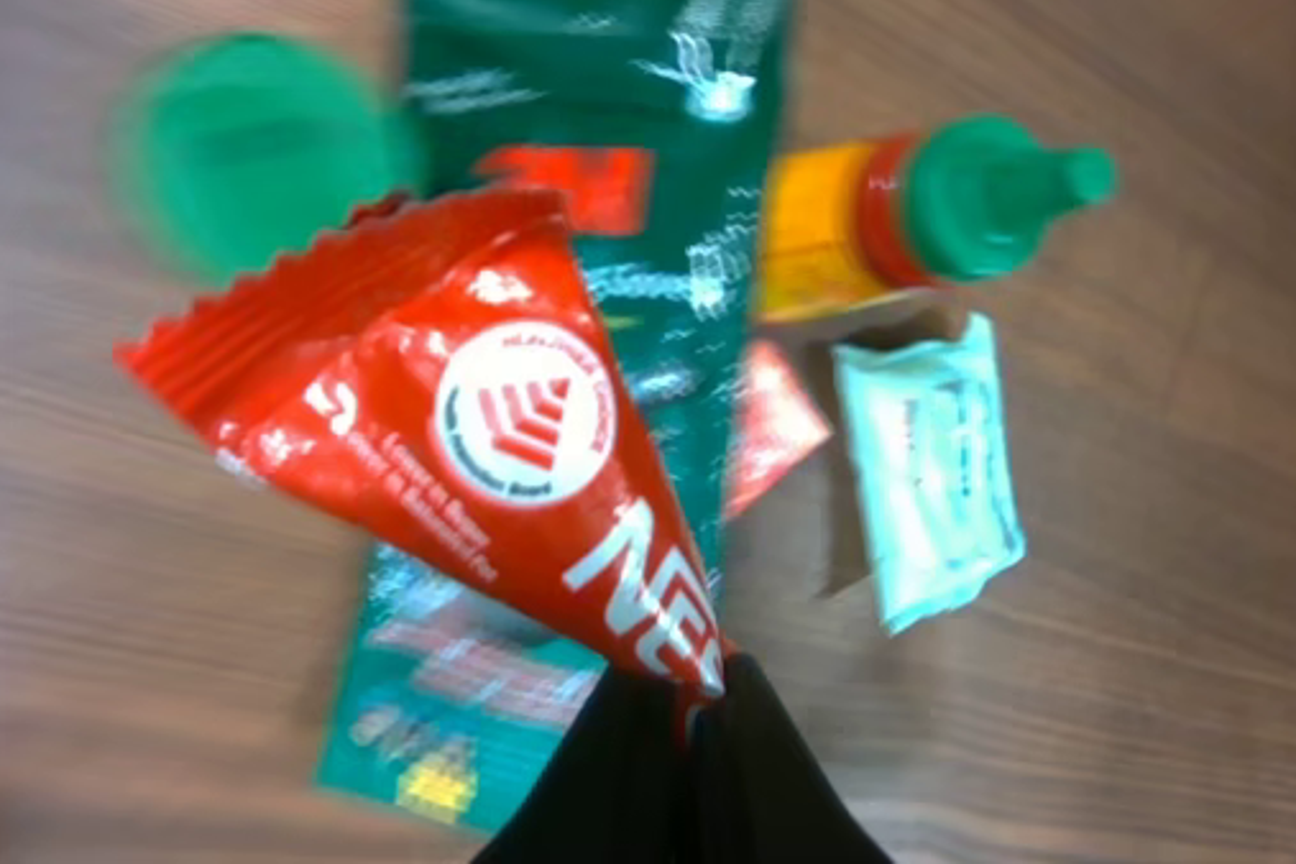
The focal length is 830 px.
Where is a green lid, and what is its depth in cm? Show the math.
Position in the image: (995, 185)
Opposite edges: (954, 126), (1039, 241)
Size in the image = √((1039 − 954)² + (241 − 126)²) = 143 px
True size ≈ 3.7 cm
Depth = focal length × true size / size in the image = 830 × 3.7 / 143 = 21.5 cm
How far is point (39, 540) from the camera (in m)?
0.265
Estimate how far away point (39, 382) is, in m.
0.262
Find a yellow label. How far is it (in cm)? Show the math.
Position in the image: (819, 279)
Opposite edges: (808, 151), (828, 314)
Size in the image = √((828 − 808)² + (314 − 151)²) = 164 px
True size ≈ 5.2 cm
Depth = focal length × true size / size in the image = 830 × 5.2 / 164 = 26.3 cm
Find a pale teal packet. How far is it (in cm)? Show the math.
Position in the image: (921, 392)
Opposite edges: (913, 346), (958, 606)
Size in the image = √((958 − 913)² + (606 − 346)²) = 264 px
True size ≈ 11.6 cm
Depth = focal length × true size / size in the image = 830 × 11.6 / 264 = 36.5 cm
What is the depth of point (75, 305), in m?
0.265
